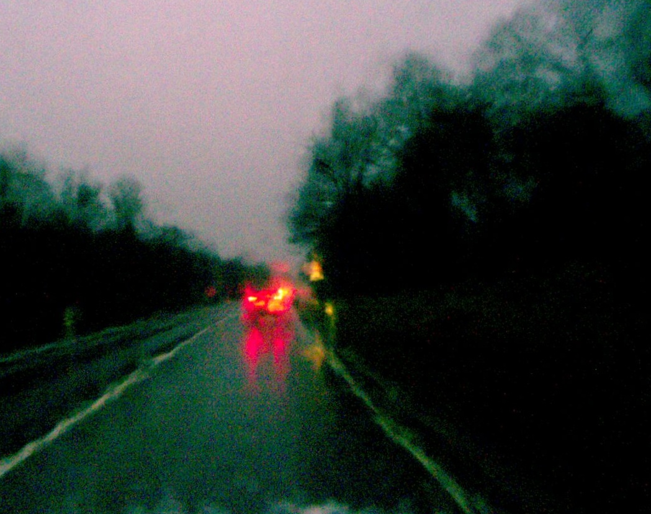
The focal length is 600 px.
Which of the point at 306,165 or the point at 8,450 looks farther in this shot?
the point at 306,165

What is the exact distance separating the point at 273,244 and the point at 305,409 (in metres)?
9.71

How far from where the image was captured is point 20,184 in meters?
39.7

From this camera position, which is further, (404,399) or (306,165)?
(306,165)

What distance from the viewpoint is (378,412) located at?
7704 millimetres

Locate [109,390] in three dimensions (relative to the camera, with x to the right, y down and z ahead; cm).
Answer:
(-324, 197, 862)

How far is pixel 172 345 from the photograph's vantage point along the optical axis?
15.3m

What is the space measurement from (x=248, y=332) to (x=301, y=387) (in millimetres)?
10290

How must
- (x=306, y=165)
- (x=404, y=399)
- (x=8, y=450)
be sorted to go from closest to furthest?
(x=8, y=450)
(x=404, y=399)
(x=306, y=165)

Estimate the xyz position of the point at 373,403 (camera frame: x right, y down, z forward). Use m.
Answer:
(0.61, 1.91, 8.00)

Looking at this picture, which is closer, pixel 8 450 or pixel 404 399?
pixel 8 450

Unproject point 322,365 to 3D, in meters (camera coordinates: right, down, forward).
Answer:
(-0.28, 6.31, 35.33)

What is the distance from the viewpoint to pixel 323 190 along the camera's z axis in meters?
35.5

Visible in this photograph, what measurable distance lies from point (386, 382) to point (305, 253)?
2584cm

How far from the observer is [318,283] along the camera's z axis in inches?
1405

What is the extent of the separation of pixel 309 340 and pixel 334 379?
8.76 feet

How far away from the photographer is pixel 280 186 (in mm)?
35433

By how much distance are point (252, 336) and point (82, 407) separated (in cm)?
1870

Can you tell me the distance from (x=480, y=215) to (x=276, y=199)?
11461 mm

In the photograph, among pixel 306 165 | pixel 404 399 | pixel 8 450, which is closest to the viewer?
pixel 8 450

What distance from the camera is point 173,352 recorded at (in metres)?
14.2

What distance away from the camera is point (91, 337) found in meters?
20.5

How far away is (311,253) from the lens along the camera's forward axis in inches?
1406
